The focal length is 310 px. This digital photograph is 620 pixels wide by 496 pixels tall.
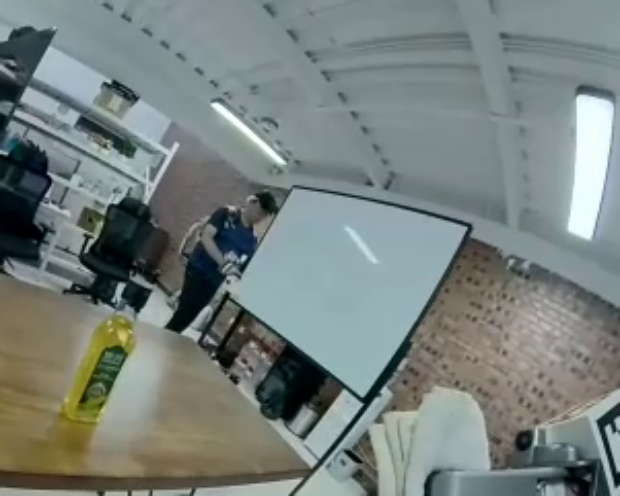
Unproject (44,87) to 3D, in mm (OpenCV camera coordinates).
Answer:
(-2453, -1909, 2457)

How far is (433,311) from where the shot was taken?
304.4cm

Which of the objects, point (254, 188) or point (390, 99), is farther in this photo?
point (254, 188)

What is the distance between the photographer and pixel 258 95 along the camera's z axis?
3761mm

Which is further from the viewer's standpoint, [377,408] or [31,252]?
[377,408]

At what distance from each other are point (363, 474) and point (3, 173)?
13.035 ft

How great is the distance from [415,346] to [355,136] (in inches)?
84.28

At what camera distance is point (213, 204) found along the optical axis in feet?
18.877

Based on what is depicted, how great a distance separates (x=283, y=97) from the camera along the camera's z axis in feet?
11.830

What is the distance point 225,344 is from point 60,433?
3621mm

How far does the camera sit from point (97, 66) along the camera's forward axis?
3.217m

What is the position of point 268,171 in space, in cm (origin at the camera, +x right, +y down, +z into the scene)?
(-64.0, -128.1, 542.4)

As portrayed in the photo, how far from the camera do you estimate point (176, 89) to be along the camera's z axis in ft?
12.724

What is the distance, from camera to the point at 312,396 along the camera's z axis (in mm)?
3014

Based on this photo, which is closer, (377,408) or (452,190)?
(377,408)

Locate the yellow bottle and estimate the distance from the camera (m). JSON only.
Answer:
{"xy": [101, 369], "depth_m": 0.292}

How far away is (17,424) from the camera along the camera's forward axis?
197mm

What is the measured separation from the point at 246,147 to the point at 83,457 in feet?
16.833
